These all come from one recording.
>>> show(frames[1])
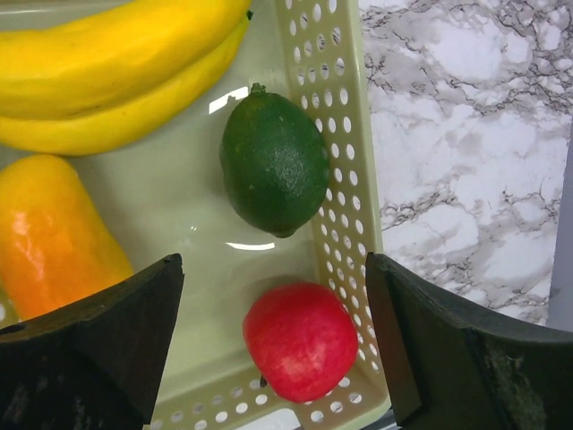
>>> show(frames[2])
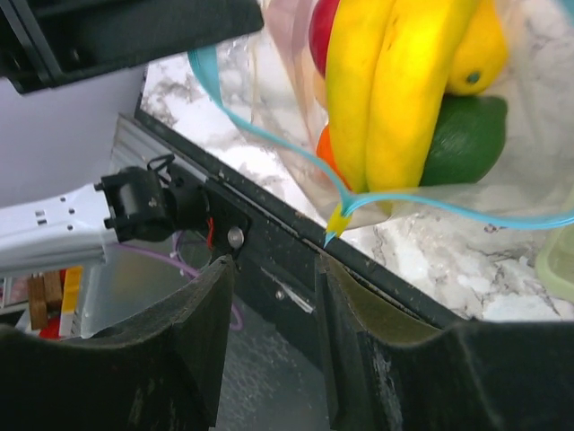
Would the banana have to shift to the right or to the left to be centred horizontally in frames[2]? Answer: left
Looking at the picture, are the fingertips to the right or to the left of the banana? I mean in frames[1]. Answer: right
